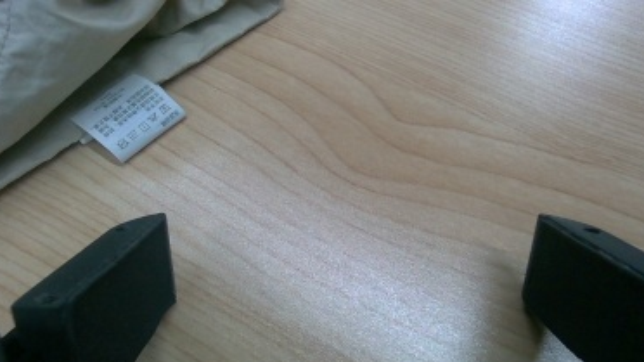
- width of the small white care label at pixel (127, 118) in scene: 2.6 centimetres
